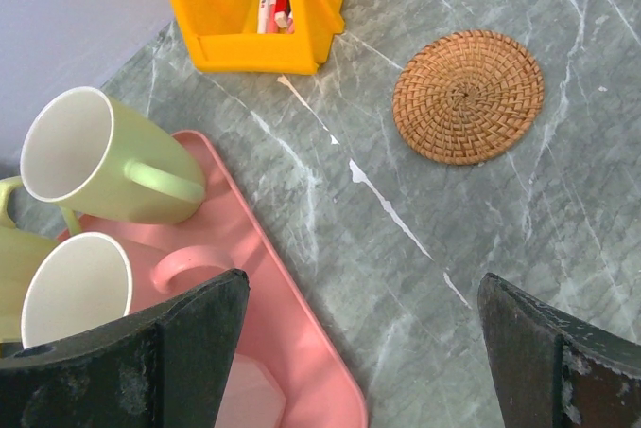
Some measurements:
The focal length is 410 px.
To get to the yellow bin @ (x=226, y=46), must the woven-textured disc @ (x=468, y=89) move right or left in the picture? left
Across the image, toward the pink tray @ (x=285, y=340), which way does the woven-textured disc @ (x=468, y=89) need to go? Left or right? left
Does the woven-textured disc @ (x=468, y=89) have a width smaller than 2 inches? nope
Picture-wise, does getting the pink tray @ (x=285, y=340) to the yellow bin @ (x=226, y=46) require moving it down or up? up
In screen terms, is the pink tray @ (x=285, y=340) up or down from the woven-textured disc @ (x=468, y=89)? down
